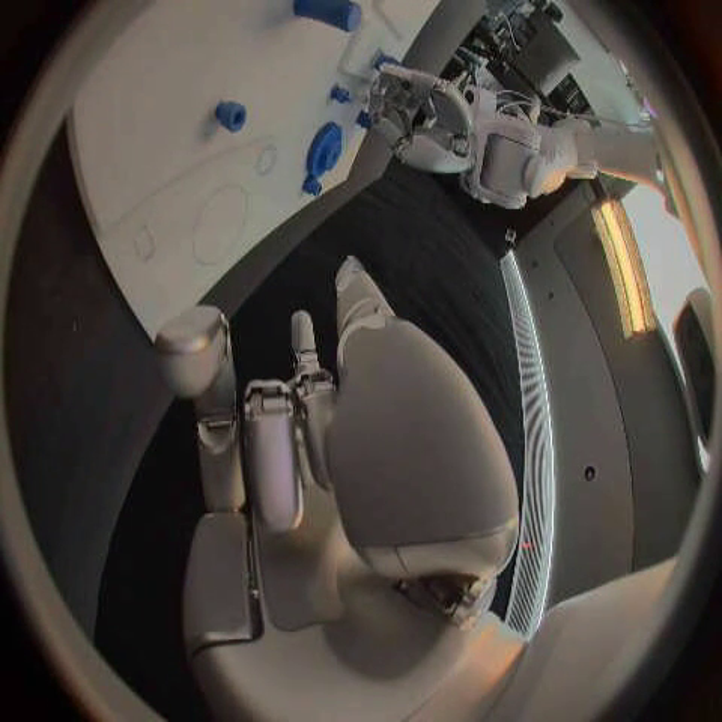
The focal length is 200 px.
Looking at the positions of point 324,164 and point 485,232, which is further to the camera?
point 485,232

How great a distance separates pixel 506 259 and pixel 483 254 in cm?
61.9

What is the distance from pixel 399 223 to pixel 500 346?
1.017m

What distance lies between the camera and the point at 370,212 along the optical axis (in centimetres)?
112.0

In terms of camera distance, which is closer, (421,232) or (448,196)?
(421,232)

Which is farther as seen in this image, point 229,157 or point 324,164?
point 324,164

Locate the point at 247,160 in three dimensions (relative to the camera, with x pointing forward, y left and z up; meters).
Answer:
(0.118, 0.086, 0.128)

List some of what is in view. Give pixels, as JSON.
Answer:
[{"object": "board", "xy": [149, 181]}]

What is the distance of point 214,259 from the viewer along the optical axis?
0.153 meters

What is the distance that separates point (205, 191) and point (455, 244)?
1881 millimetres

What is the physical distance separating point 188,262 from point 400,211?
1507 millimetres

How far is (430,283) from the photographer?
111.6 cm

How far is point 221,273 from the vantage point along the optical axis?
0.176m

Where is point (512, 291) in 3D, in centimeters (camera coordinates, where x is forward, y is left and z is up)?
(176.9, -171.7, 60.6)

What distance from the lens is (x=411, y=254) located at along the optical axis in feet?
3.721

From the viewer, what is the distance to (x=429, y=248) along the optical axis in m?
1.272

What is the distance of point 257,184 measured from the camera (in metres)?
0.148

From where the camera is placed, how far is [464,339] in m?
1.075
